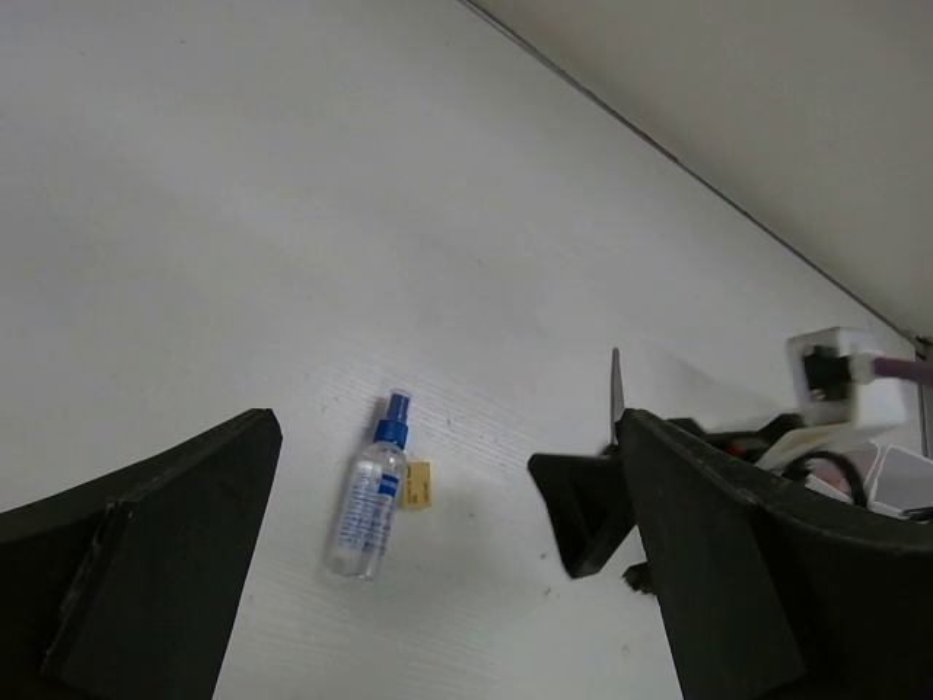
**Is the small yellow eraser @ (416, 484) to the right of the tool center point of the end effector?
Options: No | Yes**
No

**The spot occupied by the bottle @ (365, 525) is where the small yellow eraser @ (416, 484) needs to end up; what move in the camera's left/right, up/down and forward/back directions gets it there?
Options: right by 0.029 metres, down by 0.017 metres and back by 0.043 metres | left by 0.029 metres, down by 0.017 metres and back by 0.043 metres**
left by 0.029 metres, down by 0.017 metres and back by 0.043 metres

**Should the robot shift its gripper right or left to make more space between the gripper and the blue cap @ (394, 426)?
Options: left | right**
right

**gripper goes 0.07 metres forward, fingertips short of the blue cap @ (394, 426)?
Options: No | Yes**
Yes

